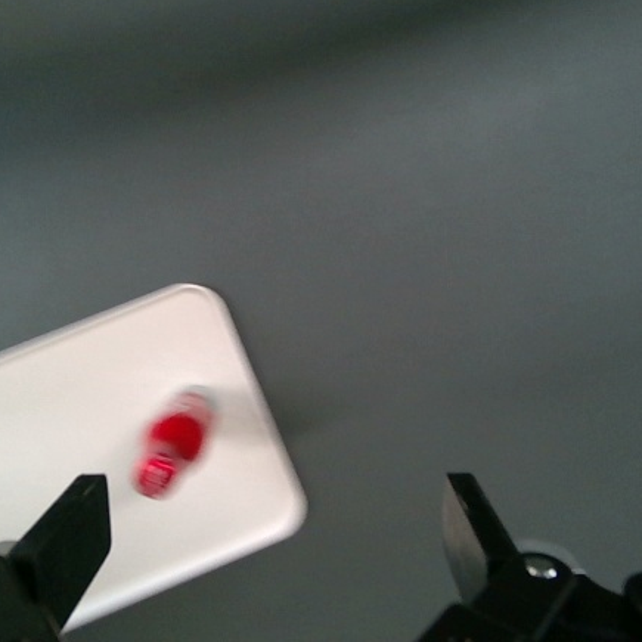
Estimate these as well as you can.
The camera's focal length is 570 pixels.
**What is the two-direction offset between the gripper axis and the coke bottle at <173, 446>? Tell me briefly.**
Shift 10 cm to the left and 11 cm down.

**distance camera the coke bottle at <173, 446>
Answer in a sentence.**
Judging by eye, the coke bottle at <173, 446> is 46 cm from the camera.

